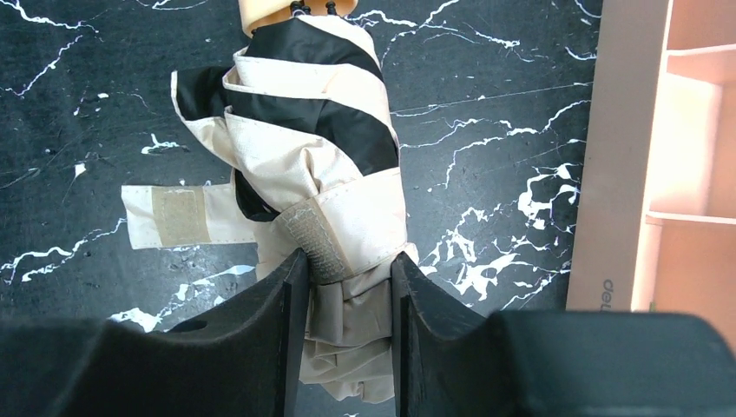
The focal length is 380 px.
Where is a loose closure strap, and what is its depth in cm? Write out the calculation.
Position in the image: (174, 215)
Opposite edges: (187, 186), (188, 246)
Apparent size = √((188 - 187)² + (246 - 186)²) = 60 px
Physical size ≈ 2.8 cm
Distance = focal length · physical size / apparent size = 380 · 2.8 / 60 = 17.7 cm
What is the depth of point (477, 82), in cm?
20.5
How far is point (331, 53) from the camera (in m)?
0.134
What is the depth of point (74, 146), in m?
0.165
